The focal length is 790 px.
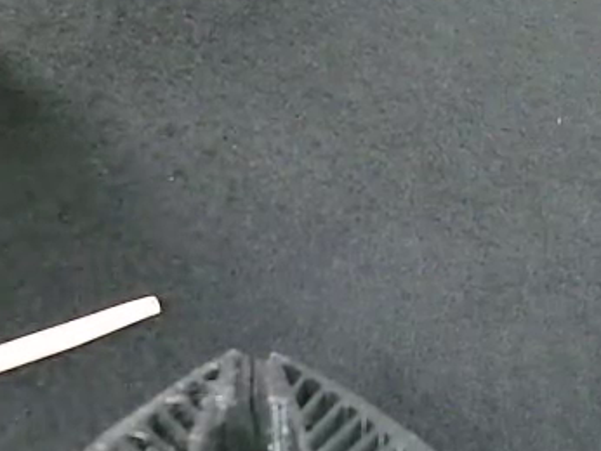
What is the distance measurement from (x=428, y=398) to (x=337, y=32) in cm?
11.3

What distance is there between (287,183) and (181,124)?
1.29 inches

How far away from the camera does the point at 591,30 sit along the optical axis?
0.831 feet

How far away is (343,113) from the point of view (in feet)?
0.730

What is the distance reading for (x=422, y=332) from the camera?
0.635 ft

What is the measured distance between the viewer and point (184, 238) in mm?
196

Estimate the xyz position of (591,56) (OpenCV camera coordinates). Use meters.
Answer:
(0.090, -0.052, 0.248)

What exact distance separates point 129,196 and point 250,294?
0.131 ft

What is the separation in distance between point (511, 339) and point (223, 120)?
3.75 inches

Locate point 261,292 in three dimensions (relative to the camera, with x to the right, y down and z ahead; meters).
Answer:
(-0.010, 0.016, 0.192)

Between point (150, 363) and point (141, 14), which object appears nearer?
point (150, 363)

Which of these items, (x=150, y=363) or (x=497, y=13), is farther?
(x=497, y=13)

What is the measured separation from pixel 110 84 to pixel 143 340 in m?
0.075

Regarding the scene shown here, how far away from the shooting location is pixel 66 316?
0.597ft

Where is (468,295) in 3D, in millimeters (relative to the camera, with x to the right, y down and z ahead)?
(43, 18, 200)

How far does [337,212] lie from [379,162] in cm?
2.1

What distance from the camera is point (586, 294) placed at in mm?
206

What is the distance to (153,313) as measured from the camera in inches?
7.30

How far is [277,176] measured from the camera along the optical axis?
20.9cm

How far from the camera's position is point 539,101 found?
23.5cm

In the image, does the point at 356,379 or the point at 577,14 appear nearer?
the point at 356,379
